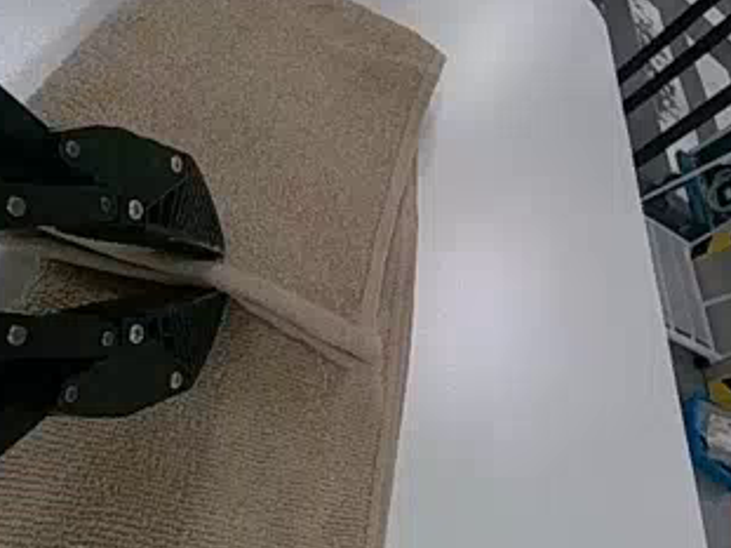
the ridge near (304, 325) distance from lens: 0.221 m
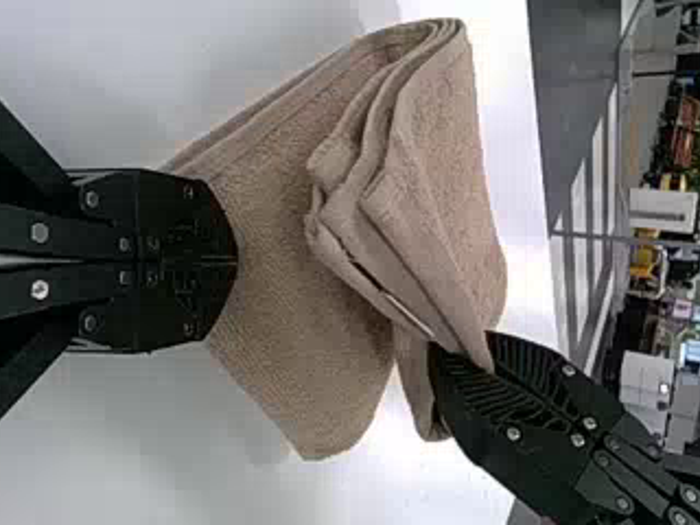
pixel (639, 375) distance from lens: 6.924 m
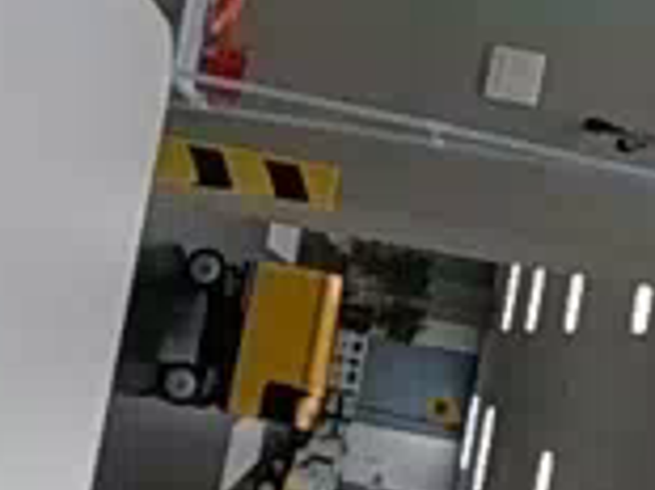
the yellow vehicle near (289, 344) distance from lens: 4.170 m
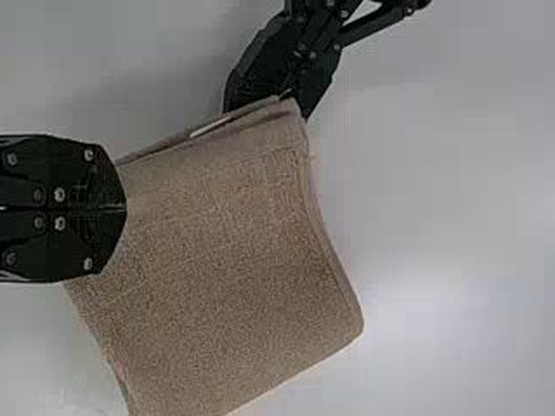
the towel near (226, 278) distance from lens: 0.237 m
